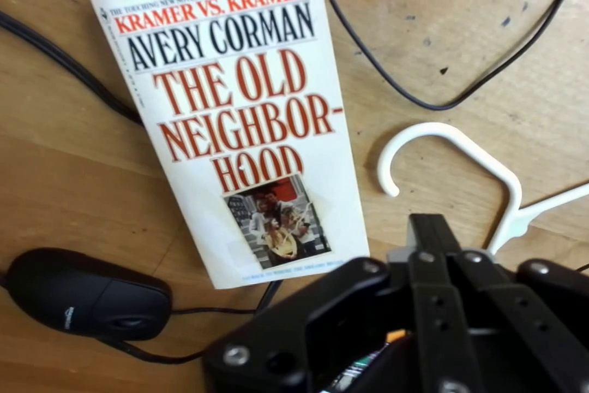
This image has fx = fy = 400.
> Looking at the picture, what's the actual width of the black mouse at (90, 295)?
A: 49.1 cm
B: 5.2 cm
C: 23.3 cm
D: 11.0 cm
B
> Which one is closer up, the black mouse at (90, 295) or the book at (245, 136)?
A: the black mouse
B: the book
B
